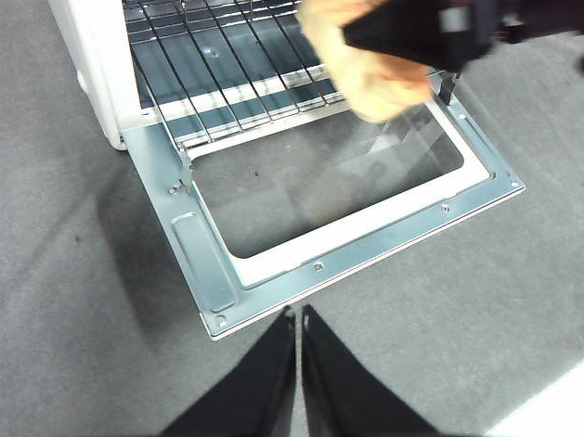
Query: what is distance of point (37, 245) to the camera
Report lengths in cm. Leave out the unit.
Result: 30.3
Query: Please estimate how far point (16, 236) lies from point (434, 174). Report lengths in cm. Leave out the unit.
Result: 35.0
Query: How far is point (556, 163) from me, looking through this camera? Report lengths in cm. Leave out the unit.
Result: 44.1
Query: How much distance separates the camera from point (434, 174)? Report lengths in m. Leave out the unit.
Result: 0.402
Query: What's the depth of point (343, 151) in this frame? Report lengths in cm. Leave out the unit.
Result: 39.3
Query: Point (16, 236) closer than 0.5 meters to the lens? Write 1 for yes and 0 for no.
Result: 1
